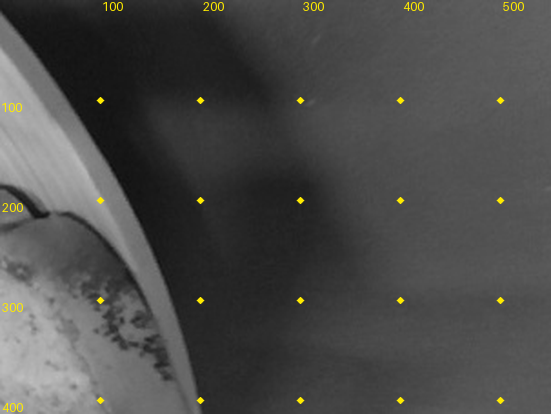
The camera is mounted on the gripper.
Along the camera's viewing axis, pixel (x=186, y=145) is 177 mm out.
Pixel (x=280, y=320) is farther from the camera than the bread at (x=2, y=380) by 27 mm.
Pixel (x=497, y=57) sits 150 mm from the camera.
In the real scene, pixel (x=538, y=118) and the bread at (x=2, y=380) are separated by 132 mm, point to point.
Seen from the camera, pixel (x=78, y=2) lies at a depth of 171 mm.
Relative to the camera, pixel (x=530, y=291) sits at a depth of 165 mm.
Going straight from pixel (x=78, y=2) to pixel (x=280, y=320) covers 97 mm.
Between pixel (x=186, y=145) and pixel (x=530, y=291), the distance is 87 mm.
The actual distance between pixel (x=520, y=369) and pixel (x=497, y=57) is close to 73 mm.
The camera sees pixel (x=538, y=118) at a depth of 152 mm.
